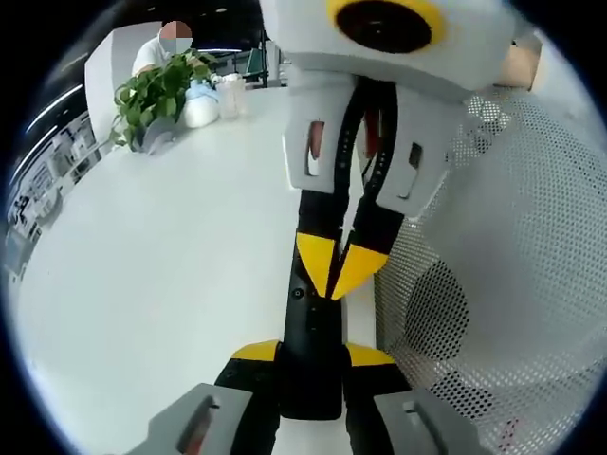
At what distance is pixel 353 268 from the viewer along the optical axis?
0.102 meters

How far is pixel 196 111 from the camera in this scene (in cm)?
39.1

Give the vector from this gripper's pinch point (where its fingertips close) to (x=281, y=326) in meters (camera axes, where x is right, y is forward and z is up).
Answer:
(-0.021, 0.008, -0.007)

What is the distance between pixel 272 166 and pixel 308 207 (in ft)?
0.693

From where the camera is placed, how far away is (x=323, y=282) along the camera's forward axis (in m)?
0.114

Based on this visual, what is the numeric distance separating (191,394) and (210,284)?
0.367 feet

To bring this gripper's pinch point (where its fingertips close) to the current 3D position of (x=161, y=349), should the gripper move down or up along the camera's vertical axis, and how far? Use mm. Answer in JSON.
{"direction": "down", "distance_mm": 32}

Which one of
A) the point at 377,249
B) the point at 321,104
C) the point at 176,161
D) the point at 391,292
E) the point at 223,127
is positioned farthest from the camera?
the point at 223,127

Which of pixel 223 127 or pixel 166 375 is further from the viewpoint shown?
pixel 223 127

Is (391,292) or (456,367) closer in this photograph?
(456,367)

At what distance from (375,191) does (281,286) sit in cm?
10.4

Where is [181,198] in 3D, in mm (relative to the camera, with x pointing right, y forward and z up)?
(-180, 223, 63)

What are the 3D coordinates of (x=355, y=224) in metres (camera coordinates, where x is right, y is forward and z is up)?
(0.019, 0.094, 0.010)

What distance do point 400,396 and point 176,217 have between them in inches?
10.31

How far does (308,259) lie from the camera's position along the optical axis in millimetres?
106

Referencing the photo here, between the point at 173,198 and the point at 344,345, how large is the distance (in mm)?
275

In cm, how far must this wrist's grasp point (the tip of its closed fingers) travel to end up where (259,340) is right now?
4.0

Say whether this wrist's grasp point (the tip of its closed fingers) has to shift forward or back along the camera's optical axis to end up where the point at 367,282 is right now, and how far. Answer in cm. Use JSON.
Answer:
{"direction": "forward", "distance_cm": 3.0}

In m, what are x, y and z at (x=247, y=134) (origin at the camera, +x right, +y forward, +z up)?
(-0.148, 0.371, 0.242)

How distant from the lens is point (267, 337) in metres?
0.127

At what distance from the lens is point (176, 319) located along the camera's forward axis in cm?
12.5

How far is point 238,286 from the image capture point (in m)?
0.151

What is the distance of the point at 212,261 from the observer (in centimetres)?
16.5

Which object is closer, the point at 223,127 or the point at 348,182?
the point at 348,182

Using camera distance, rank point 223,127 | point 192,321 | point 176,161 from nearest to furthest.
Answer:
1. point 192,321
2. point 176,161
3. point 223,127

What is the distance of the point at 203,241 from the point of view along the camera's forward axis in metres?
0.178

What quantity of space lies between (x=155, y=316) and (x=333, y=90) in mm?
200
